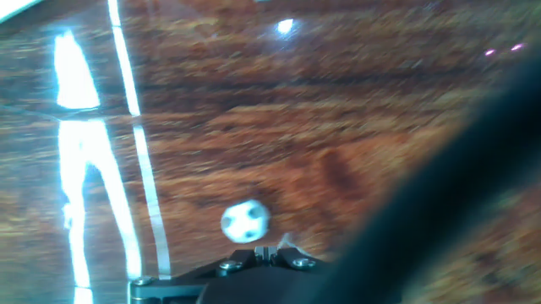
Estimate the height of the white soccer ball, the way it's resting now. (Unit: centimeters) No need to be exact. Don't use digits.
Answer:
three centimetres
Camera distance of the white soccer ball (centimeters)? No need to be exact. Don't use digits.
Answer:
thirty-two centimetres
